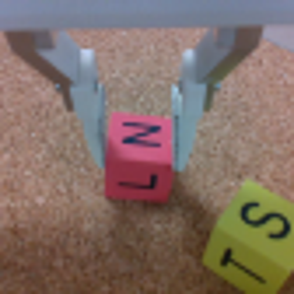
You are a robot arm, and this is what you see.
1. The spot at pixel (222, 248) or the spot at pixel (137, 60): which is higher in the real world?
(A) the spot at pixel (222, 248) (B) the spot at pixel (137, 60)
A
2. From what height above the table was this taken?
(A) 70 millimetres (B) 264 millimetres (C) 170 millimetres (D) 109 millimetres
C
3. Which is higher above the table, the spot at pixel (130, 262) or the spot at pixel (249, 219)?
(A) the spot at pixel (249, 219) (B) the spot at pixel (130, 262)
A
